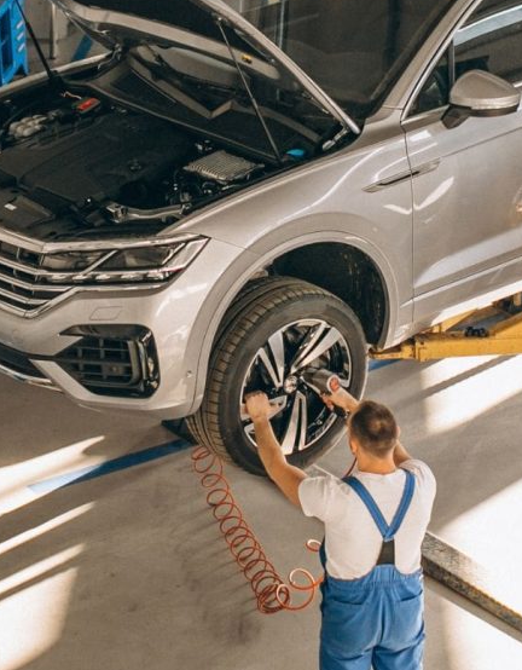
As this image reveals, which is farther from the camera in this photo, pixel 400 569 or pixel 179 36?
pixel 179 36

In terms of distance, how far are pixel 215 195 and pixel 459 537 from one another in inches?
59.5

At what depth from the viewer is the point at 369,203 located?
543 cm

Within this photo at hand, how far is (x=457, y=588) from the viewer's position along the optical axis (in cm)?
524

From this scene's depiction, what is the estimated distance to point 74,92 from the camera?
6171 millimetres

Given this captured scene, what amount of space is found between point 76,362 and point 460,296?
1584mm

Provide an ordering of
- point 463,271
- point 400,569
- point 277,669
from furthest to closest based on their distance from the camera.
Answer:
point 463,271
point 277,669
point 400,569

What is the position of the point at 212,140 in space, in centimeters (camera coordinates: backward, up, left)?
(-558, 72, 18)

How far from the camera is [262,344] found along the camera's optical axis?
536 cm

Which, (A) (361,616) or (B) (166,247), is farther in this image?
(B) (166,247)

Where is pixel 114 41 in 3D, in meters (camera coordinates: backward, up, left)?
(-6.06, 1.18, 0.59)

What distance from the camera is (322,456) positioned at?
5833 millimetres

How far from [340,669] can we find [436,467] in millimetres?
2061

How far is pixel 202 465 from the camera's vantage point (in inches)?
236

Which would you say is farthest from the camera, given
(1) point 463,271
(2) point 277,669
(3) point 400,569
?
(1) point 463,271

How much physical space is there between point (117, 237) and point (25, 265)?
1.11 ft

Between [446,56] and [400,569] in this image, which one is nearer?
[400,569]

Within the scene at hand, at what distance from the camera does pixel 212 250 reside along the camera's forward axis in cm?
512

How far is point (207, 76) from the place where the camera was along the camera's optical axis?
5.75 metres

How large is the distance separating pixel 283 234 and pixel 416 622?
1708mm

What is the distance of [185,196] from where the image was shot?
5.29 meters

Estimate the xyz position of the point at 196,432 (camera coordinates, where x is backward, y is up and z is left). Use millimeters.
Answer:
(-5512, -351, 234)

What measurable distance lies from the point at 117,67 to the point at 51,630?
2.39 meters
